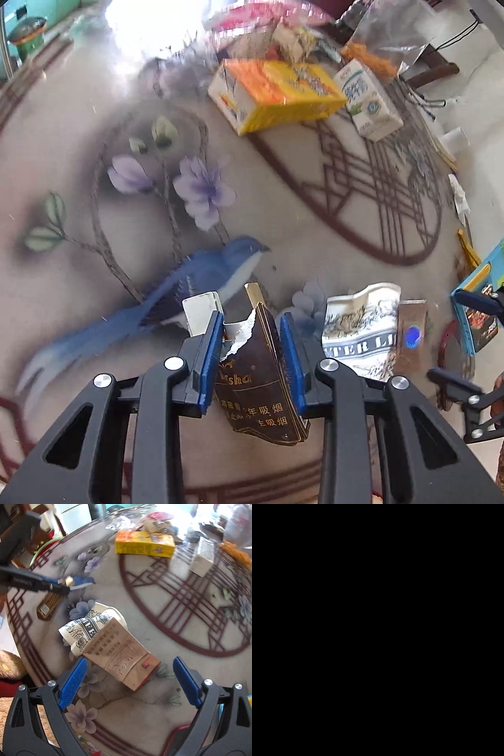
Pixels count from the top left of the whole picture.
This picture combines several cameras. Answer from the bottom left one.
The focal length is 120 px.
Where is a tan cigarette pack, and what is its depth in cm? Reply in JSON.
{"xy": [123, 656], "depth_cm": 14.2}
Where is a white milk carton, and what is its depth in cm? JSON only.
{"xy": [201, 560], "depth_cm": 18.2}
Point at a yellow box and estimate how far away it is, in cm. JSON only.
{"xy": [144, 544], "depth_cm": 20.9}
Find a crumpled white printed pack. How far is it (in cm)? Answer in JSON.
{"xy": [84, 628], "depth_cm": 14.3}
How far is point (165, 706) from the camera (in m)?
0.152
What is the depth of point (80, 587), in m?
0.217
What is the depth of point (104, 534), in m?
0.276
